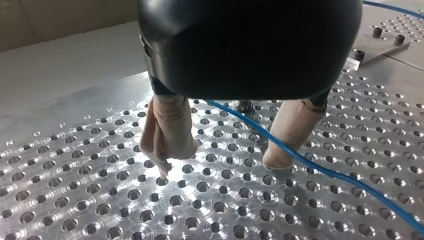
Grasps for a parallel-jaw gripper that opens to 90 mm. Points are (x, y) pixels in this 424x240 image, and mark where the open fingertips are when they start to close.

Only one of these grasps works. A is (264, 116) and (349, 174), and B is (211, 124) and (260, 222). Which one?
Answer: A

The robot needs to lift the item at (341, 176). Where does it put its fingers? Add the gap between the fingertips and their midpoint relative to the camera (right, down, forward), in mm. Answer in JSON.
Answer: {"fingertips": [[247, 105], [349, 173]], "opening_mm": 80, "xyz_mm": [47, 3, 186]}

